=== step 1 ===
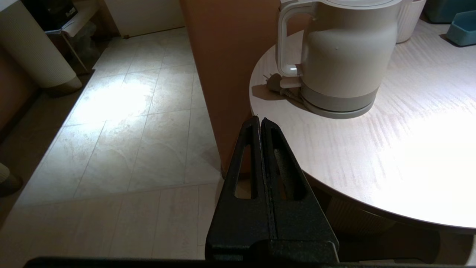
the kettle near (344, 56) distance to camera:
358 millimetres
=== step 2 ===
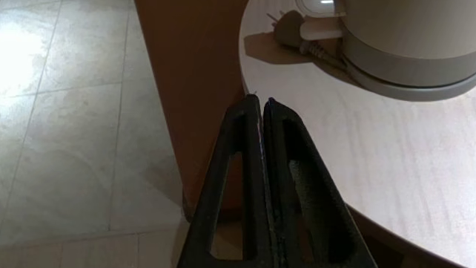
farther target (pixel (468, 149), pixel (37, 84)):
Pixel (37, 84)
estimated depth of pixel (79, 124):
1537 millimetres
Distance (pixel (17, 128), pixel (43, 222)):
401 millimetres
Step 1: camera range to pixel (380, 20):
323 millimetres
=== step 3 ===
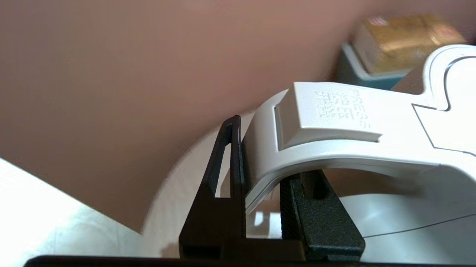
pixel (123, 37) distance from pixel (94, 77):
77 millimetres
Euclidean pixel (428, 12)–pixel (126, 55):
640 millimetres
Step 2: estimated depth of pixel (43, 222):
1307 millimetres
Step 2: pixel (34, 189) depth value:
1380 millimetres
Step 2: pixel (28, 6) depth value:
2012 millimetres
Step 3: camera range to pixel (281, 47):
444 millimetres
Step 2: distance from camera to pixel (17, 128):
1544 millimetres
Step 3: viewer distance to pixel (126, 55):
339 millimetres
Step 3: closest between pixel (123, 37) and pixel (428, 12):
Pixel (123, 37)
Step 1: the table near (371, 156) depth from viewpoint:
364 millimetres
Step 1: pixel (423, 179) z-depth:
326 millimetres
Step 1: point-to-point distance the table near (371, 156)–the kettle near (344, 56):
158 millimetres
